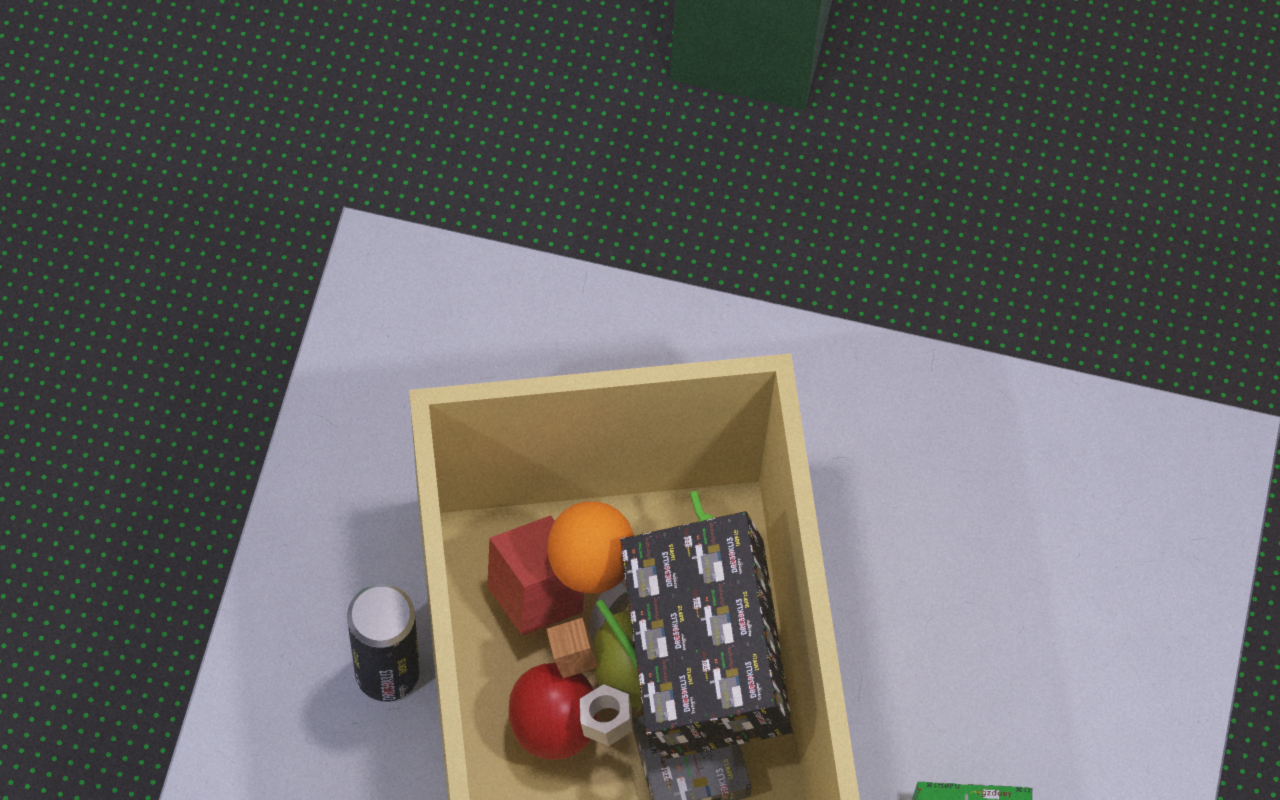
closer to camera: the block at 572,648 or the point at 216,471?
It's the block at 572,648.
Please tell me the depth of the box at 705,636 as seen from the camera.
The camera is 2.57 meters from the box at 705,636.
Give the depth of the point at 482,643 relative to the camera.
Around 2.76 meters.
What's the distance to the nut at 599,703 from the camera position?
2.66 meters.
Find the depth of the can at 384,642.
Roughly 2.62 meters from the viewpoint.
